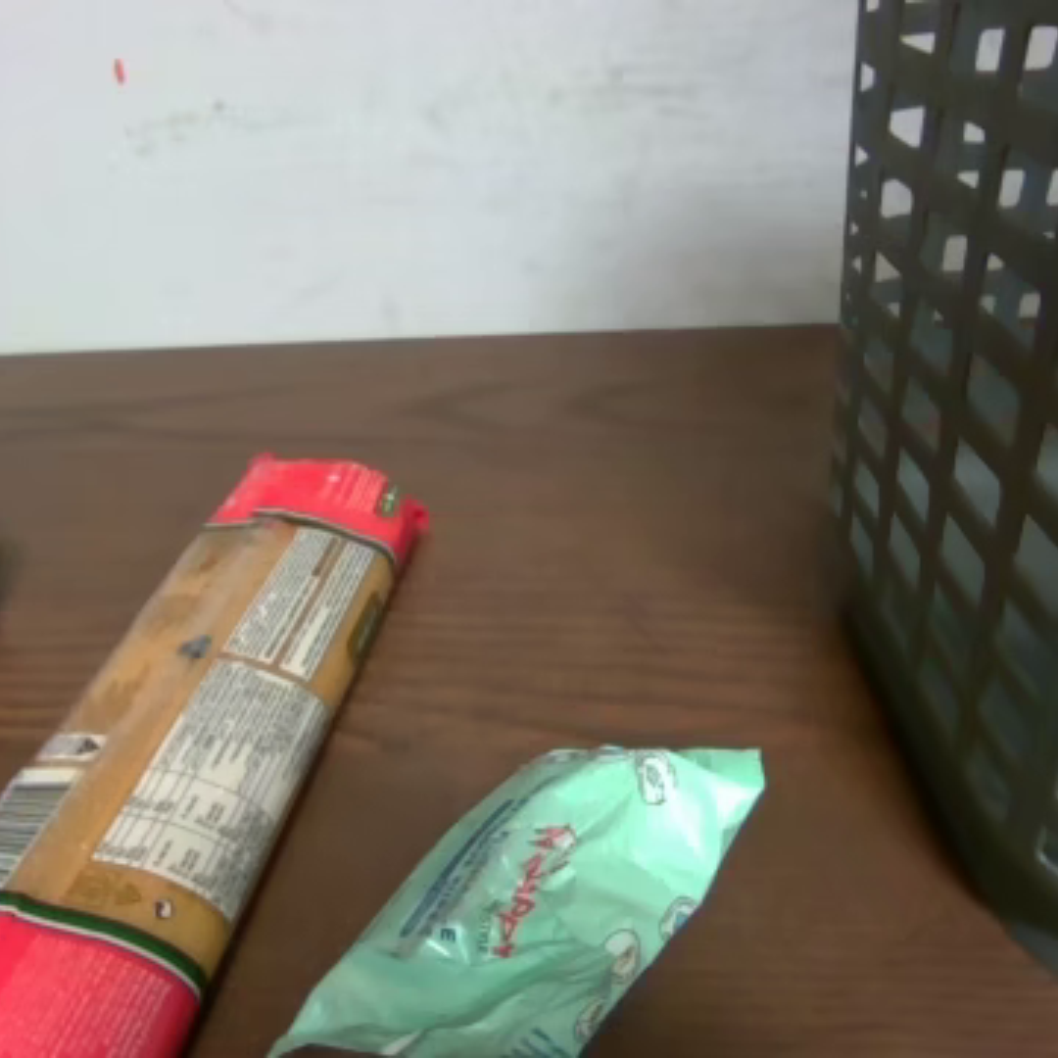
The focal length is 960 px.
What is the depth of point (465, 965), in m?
0.213
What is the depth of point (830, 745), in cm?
31.9
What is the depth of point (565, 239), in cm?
57.7
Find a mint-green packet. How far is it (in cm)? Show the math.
Location: (548, 897)
Endpoints: (441, 842), (621, 993)
Span in the image = √((621 − 441)² + (993 − 842)²) = 235 px
Real span ≈ 5.5 cm
Distance = focal length × real span ÷ span in the image = 960 × 5.5 ÷ 235 = 22.5 cm
